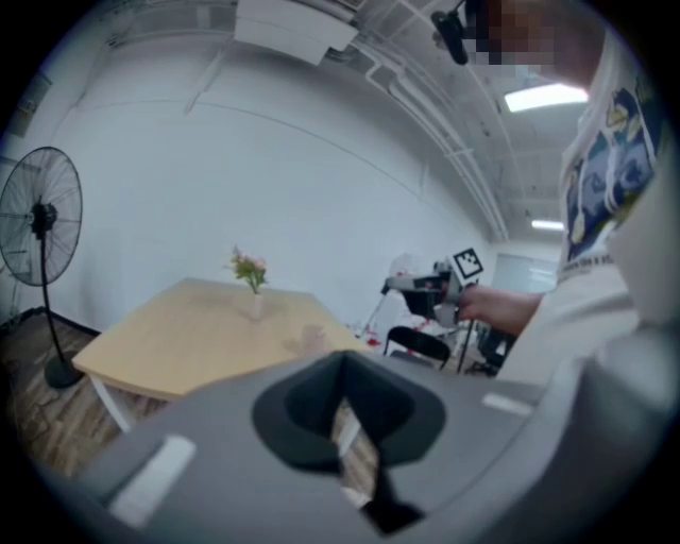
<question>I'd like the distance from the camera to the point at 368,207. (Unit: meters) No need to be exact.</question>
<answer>Roughly 1.55 meters from the viewpoint.</answer>
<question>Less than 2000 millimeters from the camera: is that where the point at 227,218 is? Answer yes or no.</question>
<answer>yes</answer>
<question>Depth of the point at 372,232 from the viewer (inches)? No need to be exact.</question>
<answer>63 inches from the camera.</answer>
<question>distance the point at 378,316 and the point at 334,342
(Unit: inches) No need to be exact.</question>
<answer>approx 49 inches</answer>
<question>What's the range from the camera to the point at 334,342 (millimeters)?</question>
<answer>Around 660 millimeters.</answer>
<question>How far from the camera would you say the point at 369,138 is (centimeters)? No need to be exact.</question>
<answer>I'd estimate 143 centimeters.</answer>
